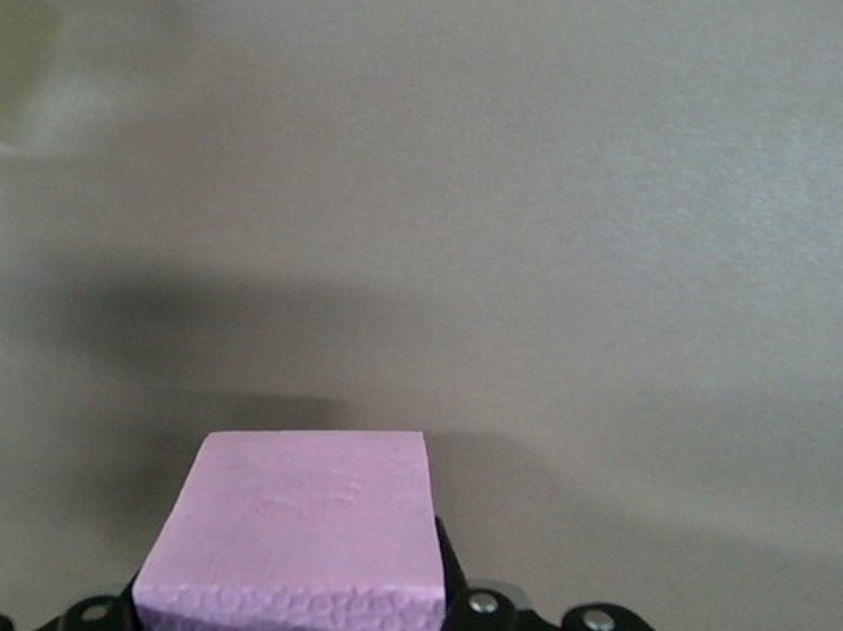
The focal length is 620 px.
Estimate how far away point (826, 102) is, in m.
0.190
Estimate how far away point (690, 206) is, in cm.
20.1
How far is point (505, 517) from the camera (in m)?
0.222
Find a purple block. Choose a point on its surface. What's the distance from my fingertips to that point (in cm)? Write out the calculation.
Where the fingertips would meet: pixel (309, 542), depth ≈ 16.4 cm
Purple block: pixel (290, 582), depth ≈ 11.0 cm
Ahead = object depth − fingertip depth = 11.0 − 16.4 = -5.4 cm
Right of the fingertips ≈ 0.0 cm
Down from the fingertips ≈ -1.2 cm
Distance = √(ahead² + right² + down²) = √((-5.4)² + 0.0² + (-1.2)²) = 5.5 cm
